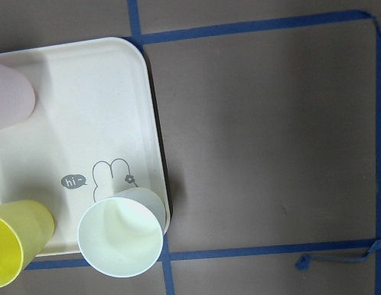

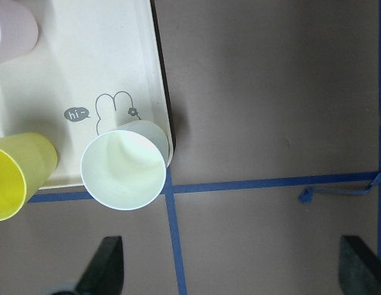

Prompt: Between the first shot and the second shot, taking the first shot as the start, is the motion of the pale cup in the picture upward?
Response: Yes.

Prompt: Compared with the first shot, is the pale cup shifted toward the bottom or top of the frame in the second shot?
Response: Top.

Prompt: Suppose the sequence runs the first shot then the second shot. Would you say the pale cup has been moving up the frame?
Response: Yes.

